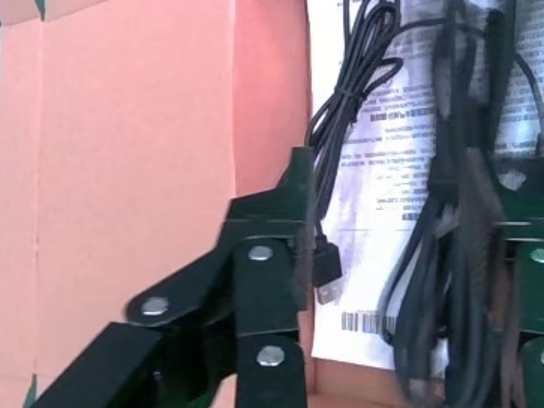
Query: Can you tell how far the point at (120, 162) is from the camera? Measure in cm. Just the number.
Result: 36.8
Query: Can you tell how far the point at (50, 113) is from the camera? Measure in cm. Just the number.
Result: 41.7
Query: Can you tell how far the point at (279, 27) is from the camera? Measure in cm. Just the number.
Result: 31.9
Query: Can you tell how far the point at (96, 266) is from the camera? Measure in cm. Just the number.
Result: 38.4
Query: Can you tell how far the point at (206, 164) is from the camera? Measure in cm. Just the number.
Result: 32.1
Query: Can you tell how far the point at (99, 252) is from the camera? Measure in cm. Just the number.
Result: 38.3
